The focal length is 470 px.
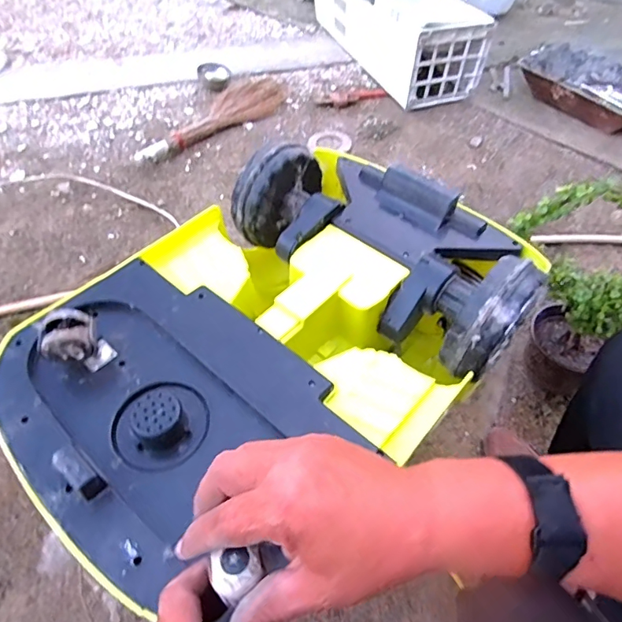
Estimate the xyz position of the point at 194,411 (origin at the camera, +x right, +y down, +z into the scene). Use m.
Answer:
(-0.132, 0.113, 0.532)

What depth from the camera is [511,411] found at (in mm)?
962

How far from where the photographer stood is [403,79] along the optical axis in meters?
1.63

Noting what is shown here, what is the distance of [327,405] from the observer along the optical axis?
0.52 meters

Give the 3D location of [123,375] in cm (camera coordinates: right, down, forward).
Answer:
(-21.9, 7.5, 55.1)

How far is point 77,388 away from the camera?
21.12 inches

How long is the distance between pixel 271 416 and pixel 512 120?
5.127 ft

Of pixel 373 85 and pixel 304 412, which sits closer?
pixel 304 412

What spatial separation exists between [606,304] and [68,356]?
813 millimetres

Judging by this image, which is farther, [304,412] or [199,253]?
[199,253]

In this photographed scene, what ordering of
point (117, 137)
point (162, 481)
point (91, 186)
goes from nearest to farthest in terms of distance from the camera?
point (162, 481) → point (91, 186) → point (117, 137)

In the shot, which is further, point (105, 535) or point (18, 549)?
point (18, 549)

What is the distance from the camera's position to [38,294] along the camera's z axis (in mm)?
1130

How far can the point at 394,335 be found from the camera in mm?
658

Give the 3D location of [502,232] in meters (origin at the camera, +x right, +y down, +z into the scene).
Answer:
(0.283, -0.116, 0.698)

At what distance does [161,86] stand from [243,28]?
581 mm

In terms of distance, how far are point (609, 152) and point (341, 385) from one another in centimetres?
148.9

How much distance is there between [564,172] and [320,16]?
4.135 feet

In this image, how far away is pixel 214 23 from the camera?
2073 millimetres

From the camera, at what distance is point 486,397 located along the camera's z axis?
3.165 feet

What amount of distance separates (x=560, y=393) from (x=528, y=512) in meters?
0.84

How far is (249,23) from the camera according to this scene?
6.841ft

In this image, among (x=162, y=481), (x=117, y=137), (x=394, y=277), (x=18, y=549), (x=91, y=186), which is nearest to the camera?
(x=162, y=481)
